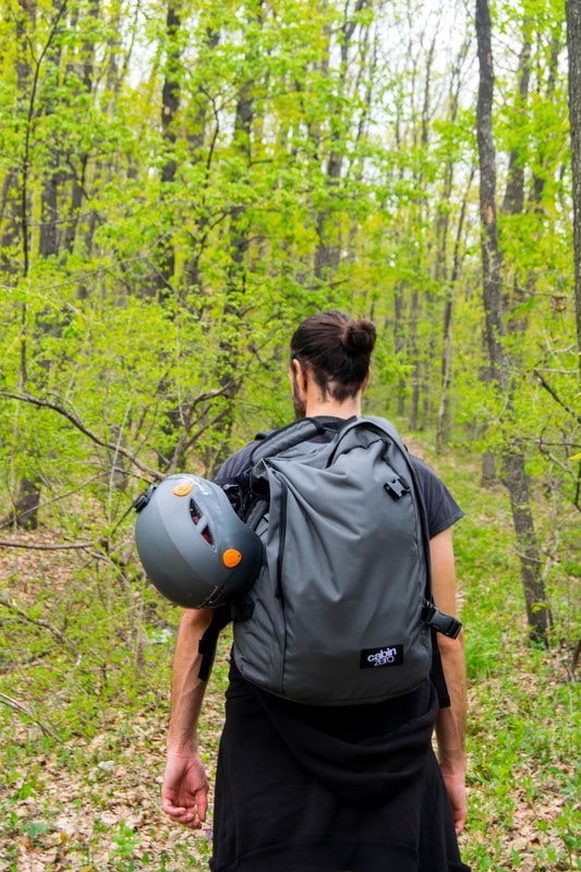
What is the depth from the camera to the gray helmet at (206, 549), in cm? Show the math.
Opposite edges: (198, 476), (198, 609)
True size across the view ≈ 30.6 cm
Apparent size = 609 - 476 = 133 px
Focal length ≈ 800 px
Depth = focal length * true size / apparent size = 800 * 30.6 / 133 = 184.1 cm
